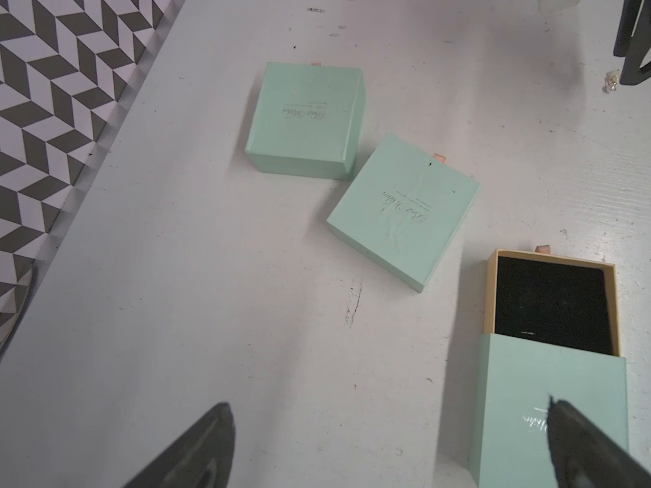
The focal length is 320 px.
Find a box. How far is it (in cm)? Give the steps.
Location: (304, 136)
Edge pixels: (300, 175), (311, 65)
Size in pixels = √((311 − 300)² + (175 − 65)²) = 111 px
Physical size ≈ 9.3 cm
Distance = focal length × physical size / size in pixels = 320 × 9.3 / 111 = 26.8 cm
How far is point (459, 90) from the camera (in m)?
0.318
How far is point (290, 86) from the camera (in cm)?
28.8
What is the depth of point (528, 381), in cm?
21.1
